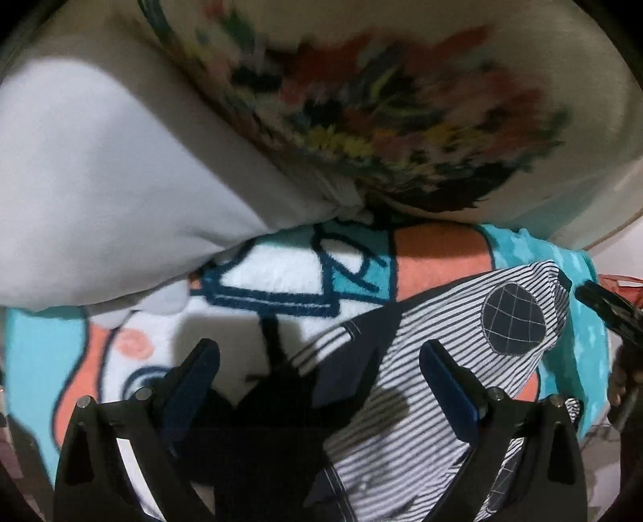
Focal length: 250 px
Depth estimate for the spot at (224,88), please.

Approx. 7.8 centimeters.

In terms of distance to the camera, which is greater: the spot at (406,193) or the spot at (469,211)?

The spot at (469,211).

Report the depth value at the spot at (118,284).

Approx. 11.1 centimeters.

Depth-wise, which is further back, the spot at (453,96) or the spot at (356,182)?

The spot at (356,182).

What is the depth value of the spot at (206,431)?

Approx. 12.3 centimeters.

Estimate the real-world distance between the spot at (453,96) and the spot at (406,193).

Approx. 8.3 centimeters.

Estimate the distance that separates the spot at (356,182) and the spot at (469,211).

Approx. 9.4 centimeters.

